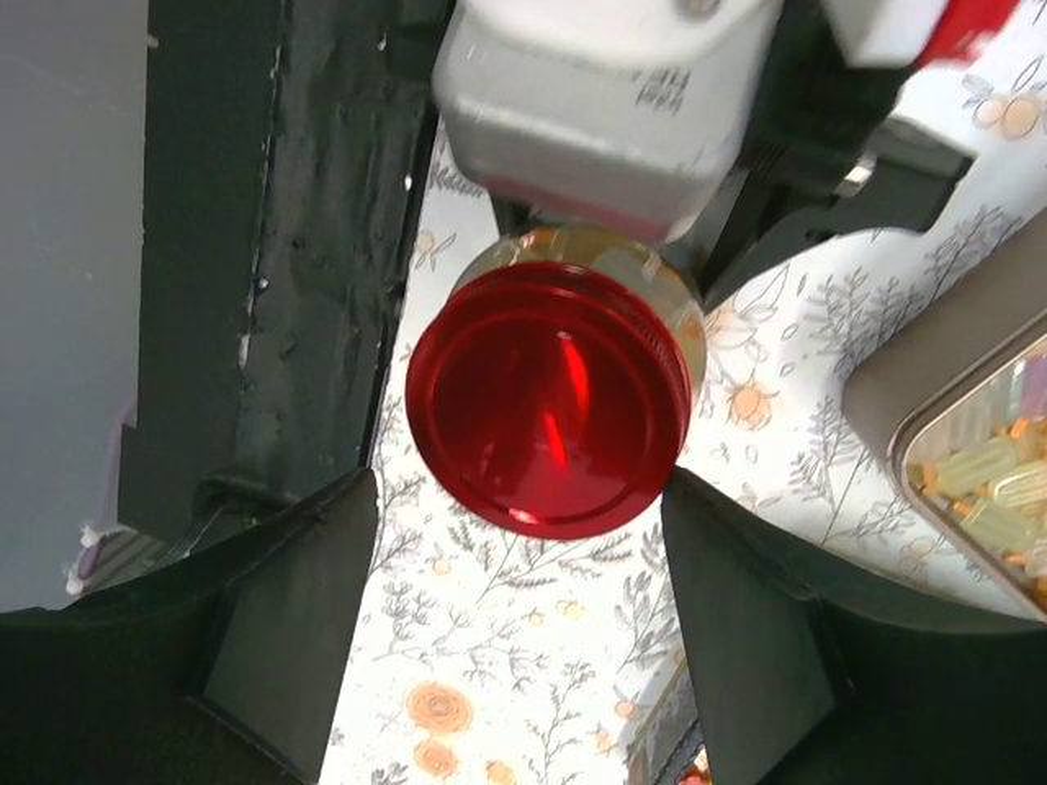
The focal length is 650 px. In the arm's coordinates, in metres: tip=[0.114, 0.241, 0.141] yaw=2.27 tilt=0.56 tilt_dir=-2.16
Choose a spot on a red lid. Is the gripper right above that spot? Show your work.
Red lid: at (550, 388)
Spot straight below the gripper: (518, 482)
Gap right in the picture ≈ 0.008 m
Gap up in the picture ≈ 0.025 m
Picture right, in the arm's axes = (cos(yaw), sin(yaw)) = (cos(2.27), sin(2.27)) = (-0.644, 0.765)
Picture up, in the arm's axes = (-sin(yaw), cos(yaw)) = (-0.765, -0.644)
Move = gap right × picture right + gap up × picture up = 0.008 × (-0.644, 0.765) + 0.025 × (-0.765, -0.644) = (-0.024, -0.010) m
Target = tip + move = (0.114, 0.241) + (-0.024, -0.010) = (0.090, 0.231) m
Distance to move = √((-0.024)² + (-0.010)²) = 0.026 m
Lined up (within 0.02 m)? 0.026 ≥ 0.02, so no
